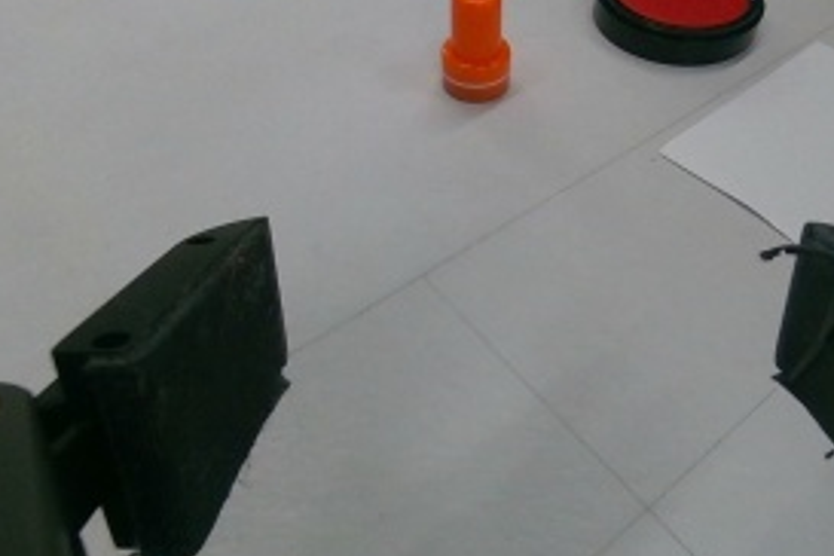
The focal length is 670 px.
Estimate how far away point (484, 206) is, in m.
0.215
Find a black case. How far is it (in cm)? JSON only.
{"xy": [679, 1], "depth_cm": 26.7}
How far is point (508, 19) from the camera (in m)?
0.278
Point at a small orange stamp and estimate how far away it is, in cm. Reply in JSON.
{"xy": [475, 41], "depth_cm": 23.2}
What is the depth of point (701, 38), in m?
0.254
